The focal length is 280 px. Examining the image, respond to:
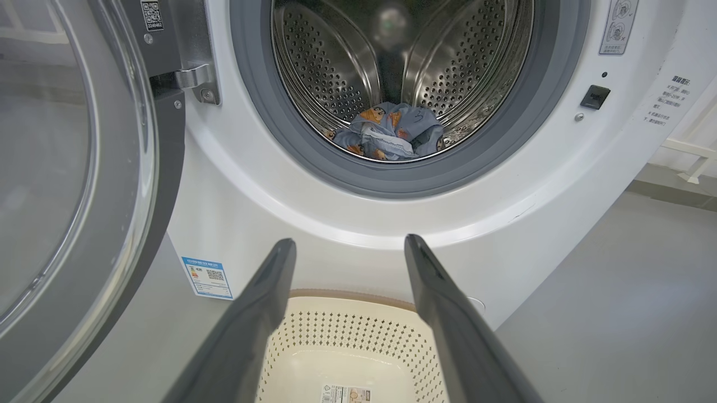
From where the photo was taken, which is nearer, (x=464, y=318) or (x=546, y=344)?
(x=464, y=318)

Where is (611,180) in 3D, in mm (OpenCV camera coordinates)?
(287, -18, 292)

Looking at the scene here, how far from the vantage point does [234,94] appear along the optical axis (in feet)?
0.90

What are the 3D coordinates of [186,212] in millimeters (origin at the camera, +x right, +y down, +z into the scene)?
(-228, 23, 364)

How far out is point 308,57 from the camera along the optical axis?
0.51 meters

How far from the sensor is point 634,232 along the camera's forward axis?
89.4 cm

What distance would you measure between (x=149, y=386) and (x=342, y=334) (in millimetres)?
299

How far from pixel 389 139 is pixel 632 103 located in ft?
0.89

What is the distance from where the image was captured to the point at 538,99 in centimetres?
26.2

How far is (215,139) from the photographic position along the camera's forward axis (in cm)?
30.6

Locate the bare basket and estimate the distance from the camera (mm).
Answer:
[359, 336], 455 mm

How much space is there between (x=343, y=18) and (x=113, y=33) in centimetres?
43.5

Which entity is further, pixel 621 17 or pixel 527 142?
pixel 527 142

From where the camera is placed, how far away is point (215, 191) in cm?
33.6

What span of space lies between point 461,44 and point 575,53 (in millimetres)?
347

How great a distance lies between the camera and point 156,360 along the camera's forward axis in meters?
0.42

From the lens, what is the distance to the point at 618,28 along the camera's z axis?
218 mm

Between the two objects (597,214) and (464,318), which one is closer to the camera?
(464,318)
